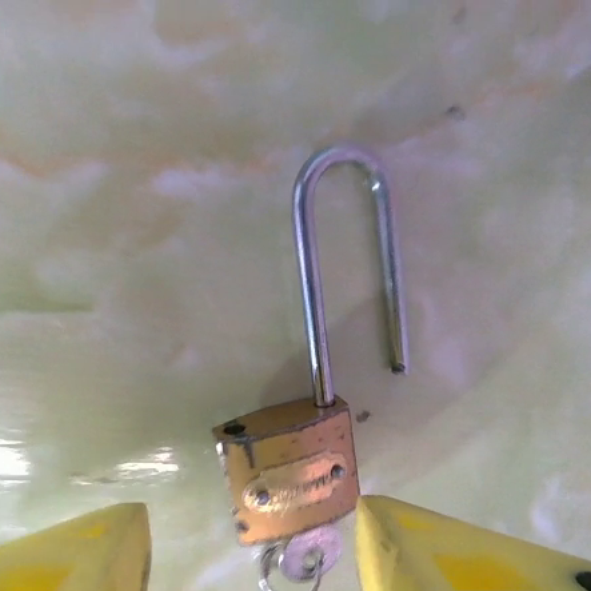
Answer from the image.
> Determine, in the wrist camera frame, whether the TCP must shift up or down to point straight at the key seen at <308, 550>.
Down.
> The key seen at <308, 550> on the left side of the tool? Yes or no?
No.
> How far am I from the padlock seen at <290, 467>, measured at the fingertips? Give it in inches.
0.7 inches.
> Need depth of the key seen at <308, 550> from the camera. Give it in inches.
5.1 inches.
